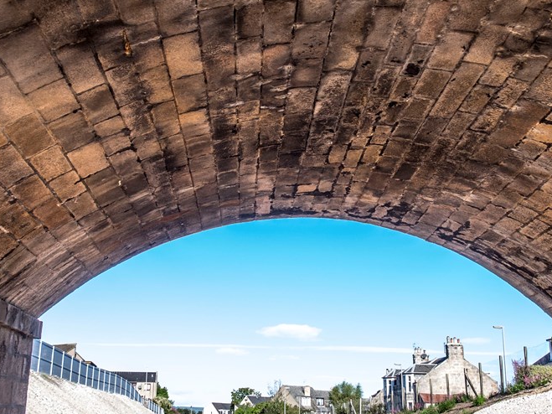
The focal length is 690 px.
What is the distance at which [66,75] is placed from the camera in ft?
16.1

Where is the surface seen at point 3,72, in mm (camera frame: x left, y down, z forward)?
(1762, -874, 4515)

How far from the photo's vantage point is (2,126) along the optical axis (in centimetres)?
507

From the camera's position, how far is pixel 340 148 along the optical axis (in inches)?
300

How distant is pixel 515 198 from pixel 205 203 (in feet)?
12.5

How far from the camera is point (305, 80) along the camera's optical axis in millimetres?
5979

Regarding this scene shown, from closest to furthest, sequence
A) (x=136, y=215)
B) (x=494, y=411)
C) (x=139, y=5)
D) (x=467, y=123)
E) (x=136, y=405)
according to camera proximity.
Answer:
(x=139, y=5) → (x=467, y=123) → (x=136, y=215) → (x=494, y=411) → (x=136, y=405)

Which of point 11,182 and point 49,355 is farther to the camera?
point 49,355

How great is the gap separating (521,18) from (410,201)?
14.5 ft

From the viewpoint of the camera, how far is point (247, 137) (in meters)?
7.10

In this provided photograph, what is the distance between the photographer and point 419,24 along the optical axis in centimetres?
511

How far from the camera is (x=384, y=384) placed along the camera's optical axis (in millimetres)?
69026

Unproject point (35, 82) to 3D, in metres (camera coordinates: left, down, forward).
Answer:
(1.65, -0.86, 4.79)

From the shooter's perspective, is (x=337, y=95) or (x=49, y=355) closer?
(x=337, y=95)

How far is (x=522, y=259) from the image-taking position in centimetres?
980

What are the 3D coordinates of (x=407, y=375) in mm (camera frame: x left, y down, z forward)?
(-11137, 14231, 58824)

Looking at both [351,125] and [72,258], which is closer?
[351,125]

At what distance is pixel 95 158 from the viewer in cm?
633

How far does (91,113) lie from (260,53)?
1429 mm

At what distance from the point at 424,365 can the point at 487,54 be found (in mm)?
57905

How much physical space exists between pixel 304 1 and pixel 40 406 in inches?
827

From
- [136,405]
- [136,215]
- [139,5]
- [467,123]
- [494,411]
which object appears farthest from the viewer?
[136,405]

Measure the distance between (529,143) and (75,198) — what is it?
450cm
